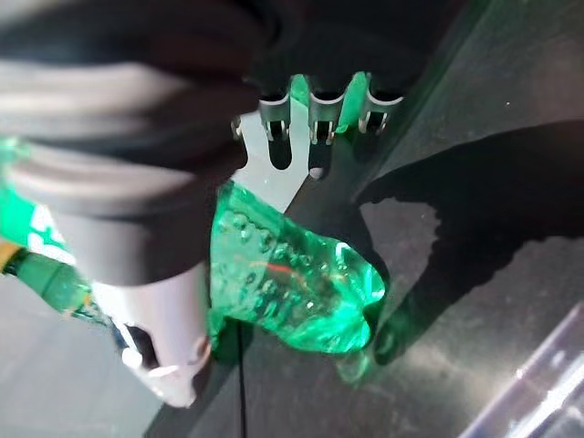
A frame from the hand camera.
3D dist the spot at (464,272) to the spot at (412,322) = 3 cm.
farther item, the spot at (464,272) vs the spot at (291,70) = The spot at (464,272).
the spot at (270,384) to the spot at (518,290) dist = 14 cm.
the spot at (470,47) camera range = 16 cm.
the spot at (480,327) vs the spot at (412,322) farther = The spot at (412,322).
viewer distance to the spot at (270,384) = 18 cm.
viewer distance to the spot at (518,290) = 9 cm.
